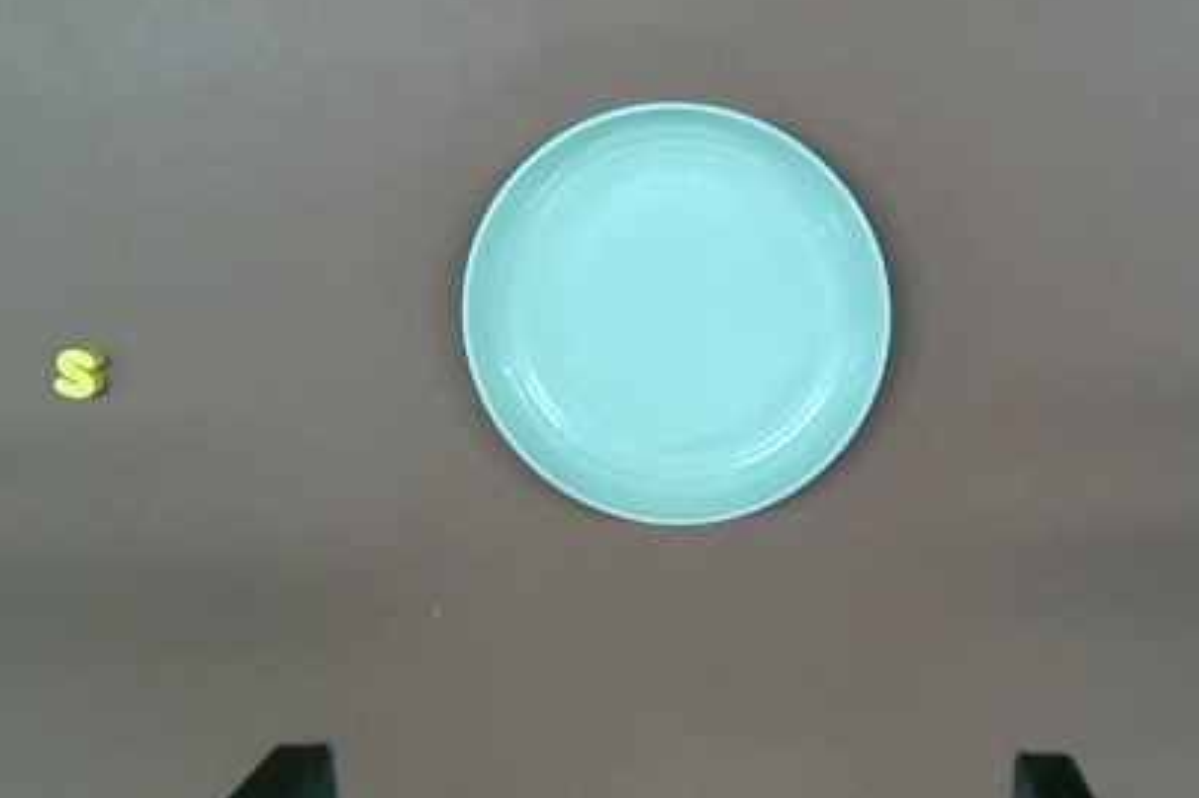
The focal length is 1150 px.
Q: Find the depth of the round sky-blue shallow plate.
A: 54.9 centimeters
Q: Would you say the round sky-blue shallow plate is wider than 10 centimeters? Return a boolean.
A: true
